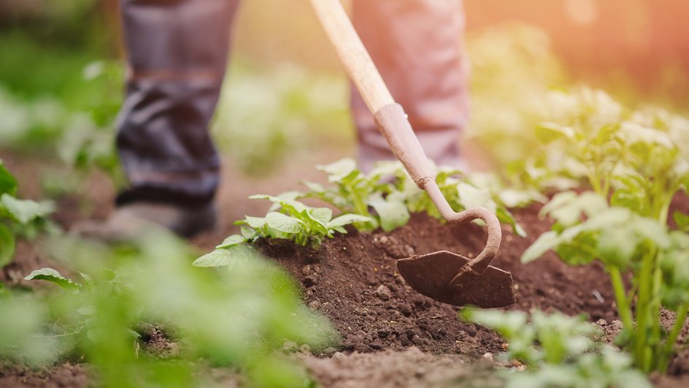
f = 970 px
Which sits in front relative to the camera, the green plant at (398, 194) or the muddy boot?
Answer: Should be the green plant.
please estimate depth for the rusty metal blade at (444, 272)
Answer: About 1.28m.
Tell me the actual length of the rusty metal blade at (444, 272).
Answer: Estimated 0.16m.
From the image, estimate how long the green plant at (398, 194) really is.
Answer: I'd put the green plant at (398, 194) at 0.30m.
